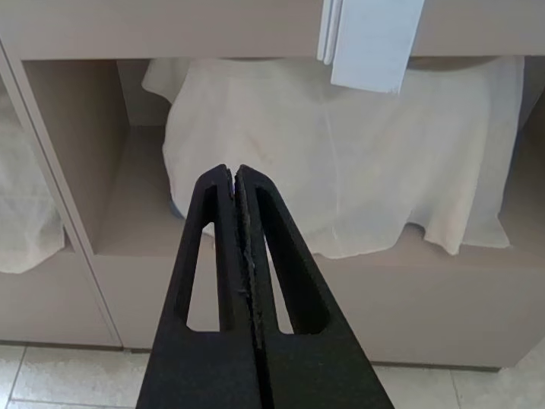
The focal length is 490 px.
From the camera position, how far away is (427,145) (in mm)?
762

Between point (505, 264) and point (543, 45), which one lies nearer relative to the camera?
point (543, 45)

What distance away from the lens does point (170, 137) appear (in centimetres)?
73.9

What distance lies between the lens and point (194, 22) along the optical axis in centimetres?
49.9

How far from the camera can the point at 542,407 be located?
3.712 feet

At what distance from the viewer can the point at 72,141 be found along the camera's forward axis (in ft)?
2.31

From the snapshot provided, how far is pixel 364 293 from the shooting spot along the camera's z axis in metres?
0.91

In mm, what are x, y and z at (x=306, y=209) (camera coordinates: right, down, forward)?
(50, 8, 808)

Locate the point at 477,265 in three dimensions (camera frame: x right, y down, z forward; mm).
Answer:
(325, 99, 862)

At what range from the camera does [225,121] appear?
2.366ft

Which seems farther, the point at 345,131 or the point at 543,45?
the point at 345,131

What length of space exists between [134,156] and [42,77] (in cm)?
38.6

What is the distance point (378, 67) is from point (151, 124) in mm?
820

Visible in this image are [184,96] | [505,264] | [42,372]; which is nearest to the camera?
[184,96]

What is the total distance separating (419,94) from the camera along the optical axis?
0.70m

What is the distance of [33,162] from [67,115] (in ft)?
0.48

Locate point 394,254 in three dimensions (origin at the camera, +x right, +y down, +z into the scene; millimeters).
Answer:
(197, 82, 865)

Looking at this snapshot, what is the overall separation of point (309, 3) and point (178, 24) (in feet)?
0.43

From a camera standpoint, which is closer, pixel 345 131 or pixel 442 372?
pixel 345 131

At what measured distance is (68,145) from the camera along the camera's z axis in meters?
0.68

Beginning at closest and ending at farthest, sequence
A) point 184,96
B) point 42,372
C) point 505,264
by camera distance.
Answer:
point 184,96 → point 505,264 → point 42,372

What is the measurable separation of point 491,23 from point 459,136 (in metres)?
0.25

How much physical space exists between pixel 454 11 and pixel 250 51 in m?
0.20
